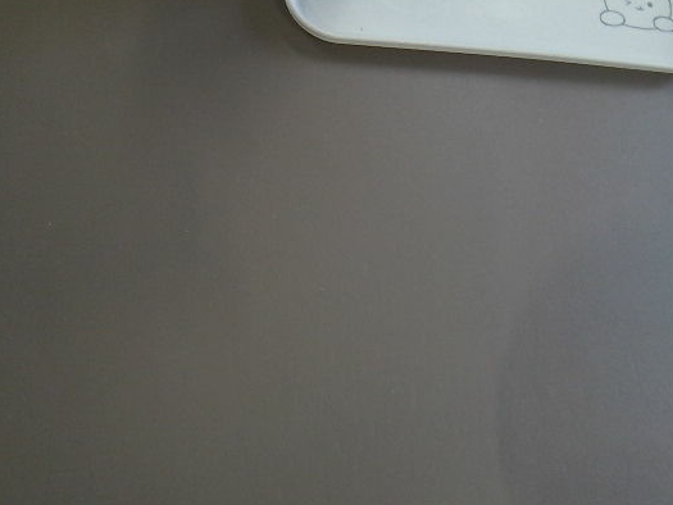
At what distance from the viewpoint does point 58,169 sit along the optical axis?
0.332 metres

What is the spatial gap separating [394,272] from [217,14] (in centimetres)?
18.9

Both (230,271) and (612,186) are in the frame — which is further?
(612,186)

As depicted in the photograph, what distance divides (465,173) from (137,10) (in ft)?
0.718

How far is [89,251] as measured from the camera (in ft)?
1.067

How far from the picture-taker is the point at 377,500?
0.318m

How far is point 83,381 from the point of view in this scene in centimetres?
31.1

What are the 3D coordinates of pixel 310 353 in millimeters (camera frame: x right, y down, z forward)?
(-14, 56, 330)

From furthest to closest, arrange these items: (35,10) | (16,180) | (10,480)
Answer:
(35,10) → (16,180) → (10,480)

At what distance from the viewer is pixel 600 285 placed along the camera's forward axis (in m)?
0.365

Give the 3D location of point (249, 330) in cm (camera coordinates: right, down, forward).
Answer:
(-4.8, 4.2, 32.8)

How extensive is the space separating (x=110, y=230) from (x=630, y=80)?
34.8 centimetres

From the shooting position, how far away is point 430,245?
0.354 metres

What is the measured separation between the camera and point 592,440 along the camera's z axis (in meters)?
0.343

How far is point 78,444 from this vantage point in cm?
30.5

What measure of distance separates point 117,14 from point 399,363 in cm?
26.1

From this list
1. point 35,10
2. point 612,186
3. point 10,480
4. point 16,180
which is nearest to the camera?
point 10,480

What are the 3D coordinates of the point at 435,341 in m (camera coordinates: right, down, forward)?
(0.057, 0.051, 0.342)

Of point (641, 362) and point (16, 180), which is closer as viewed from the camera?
point (16, 180)

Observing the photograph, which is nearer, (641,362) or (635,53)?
(641,362)

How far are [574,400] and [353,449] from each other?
0.135 metres

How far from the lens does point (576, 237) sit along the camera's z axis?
369 millimetres

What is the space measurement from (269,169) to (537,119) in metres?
0.177
